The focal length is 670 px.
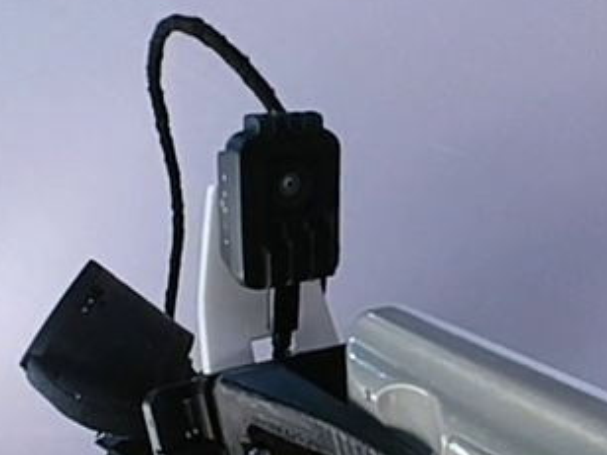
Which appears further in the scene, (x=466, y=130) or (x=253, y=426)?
(x=466, y=130)

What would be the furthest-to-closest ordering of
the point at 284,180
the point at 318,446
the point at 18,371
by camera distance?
the point at 18,371 → the point at 284,180 → the point at 318,446

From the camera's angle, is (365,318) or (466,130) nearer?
(365,318)

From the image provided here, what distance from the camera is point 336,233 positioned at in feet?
0.709

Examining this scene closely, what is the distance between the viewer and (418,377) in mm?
144

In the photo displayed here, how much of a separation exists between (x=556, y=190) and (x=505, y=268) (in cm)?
10.6

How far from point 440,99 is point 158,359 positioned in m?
0.509

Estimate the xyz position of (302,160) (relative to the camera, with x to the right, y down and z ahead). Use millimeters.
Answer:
(0, -21, 207)

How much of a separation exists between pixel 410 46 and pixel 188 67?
9.27 inches

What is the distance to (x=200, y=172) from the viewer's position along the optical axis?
2.260ft

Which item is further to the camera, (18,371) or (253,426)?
(18,371)

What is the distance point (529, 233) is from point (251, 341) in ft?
1.775

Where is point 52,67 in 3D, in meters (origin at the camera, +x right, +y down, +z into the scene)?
(-0.275, -0.173, 0.681)

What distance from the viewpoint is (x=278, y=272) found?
0.686 ft

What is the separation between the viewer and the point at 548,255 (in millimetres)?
698

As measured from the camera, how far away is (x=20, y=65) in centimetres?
67.9

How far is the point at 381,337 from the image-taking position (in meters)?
0.159

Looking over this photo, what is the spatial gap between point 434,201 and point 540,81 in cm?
18.4

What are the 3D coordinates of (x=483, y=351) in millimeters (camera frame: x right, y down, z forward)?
(37, 26, 134)

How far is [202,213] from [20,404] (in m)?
0.292

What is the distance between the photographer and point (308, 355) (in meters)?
0.209

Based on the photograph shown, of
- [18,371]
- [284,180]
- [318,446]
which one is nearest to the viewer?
[318,446]

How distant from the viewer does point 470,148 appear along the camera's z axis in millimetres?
696
